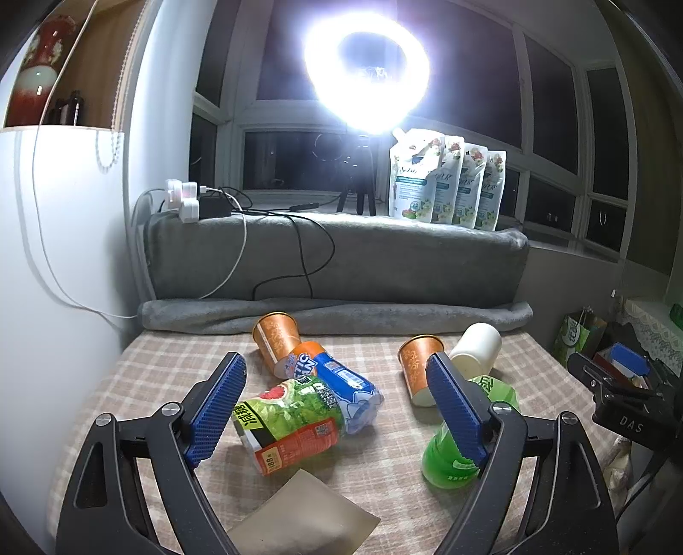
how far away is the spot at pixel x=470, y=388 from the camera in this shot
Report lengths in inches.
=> 3.3 in
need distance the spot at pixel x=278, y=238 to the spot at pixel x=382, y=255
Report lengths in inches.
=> 7.2 in
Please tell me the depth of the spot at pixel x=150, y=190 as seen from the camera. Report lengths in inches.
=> 17.9 in
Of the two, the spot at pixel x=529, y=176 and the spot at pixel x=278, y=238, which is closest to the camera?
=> the spot at pixel x=278, y=238
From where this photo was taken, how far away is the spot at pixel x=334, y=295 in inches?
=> 19.0 in
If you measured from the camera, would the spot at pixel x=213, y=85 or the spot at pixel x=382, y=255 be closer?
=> the spot at pixel x=382, y=255
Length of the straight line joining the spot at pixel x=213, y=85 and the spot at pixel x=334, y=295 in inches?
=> 40.6 in
